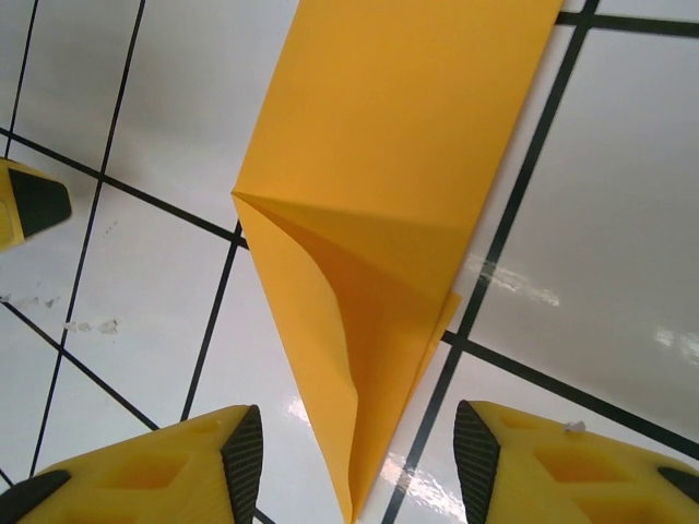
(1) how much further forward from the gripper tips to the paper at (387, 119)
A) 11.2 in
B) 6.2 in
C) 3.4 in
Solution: C) 3.4 in
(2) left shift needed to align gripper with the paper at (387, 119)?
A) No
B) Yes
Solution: A) No
